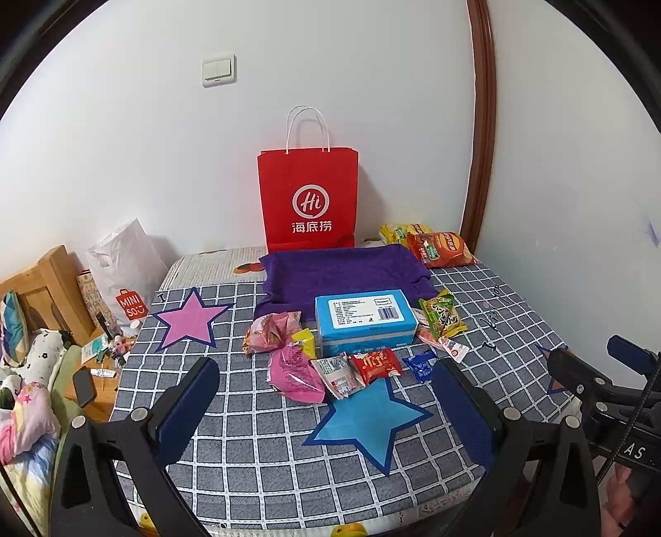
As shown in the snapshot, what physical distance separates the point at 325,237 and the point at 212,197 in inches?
12.94

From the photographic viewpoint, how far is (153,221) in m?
0.598

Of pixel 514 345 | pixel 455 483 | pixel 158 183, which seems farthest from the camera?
pixel 158 183

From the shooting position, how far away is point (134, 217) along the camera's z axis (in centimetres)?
57.2

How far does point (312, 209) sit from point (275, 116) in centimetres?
27.1

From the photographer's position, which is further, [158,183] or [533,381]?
[158,183]

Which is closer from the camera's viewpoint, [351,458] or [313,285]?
[351,458]

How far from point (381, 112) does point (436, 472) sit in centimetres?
78.4

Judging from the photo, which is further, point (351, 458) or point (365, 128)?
point (365, 128)

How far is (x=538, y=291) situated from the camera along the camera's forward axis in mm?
558

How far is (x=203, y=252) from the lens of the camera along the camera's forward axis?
0.689 metres

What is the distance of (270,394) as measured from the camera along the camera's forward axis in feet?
1.107

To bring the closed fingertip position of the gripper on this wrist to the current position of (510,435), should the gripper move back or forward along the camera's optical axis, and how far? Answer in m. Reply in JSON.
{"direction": "back", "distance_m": 0.078}

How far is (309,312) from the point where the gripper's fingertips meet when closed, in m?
0.327

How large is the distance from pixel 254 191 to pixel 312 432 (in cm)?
58.8

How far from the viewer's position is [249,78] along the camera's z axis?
1.479 feet

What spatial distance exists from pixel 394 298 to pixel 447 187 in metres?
0.550

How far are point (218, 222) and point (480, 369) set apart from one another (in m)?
0.715

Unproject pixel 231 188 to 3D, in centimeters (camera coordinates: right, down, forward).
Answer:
(-25.5, -26.2, 61.2)

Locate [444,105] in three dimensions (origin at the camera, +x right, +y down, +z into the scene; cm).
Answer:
(36.4, -55.7, 57.1)

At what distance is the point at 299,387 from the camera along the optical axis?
1.028ft

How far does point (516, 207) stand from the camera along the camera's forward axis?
59.7 cm

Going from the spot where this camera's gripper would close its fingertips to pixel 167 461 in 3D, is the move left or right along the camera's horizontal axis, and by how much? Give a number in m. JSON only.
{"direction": "left", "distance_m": 0.051}

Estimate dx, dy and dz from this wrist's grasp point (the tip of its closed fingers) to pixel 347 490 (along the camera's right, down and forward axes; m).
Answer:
(0.024, 0.197, 0.089)

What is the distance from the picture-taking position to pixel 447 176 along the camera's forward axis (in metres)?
0.715

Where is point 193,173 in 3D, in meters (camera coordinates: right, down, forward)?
(-0.354, -0.301, 0.562)

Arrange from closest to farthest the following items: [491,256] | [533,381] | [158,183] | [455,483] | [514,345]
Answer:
[455,483], [533,381], [514,345], [158,183], [491,256]
